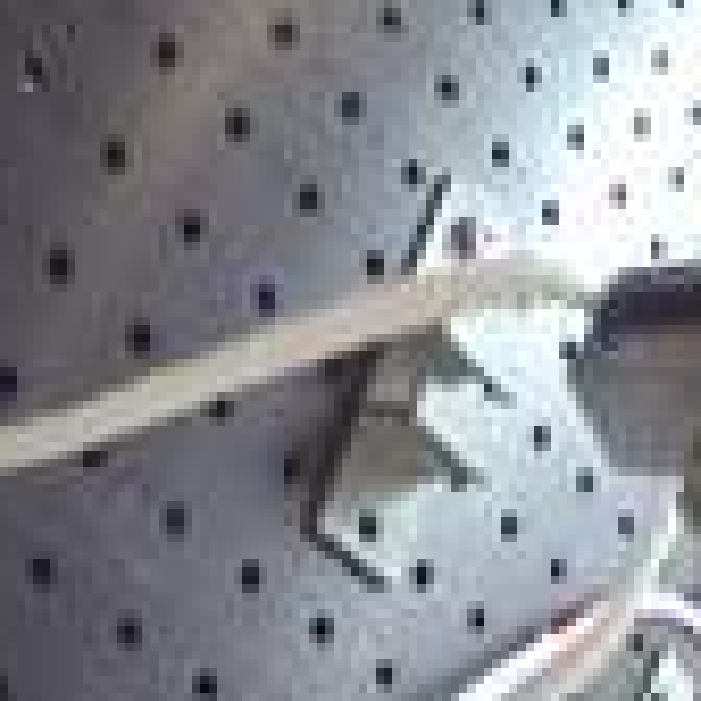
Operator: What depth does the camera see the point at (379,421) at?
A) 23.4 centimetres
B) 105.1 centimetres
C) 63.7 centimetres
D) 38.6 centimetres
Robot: A) 23.4 centimetres
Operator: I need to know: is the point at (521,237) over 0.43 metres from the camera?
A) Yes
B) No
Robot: B) No
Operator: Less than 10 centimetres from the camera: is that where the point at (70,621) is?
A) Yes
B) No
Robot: B) No
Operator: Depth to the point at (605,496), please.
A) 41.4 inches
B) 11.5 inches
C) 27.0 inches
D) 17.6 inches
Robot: B) 11.5 inches
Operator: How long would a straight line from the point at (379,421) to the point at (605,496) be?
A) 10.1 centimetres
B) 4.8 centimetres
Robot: A) 10.1 centimetres
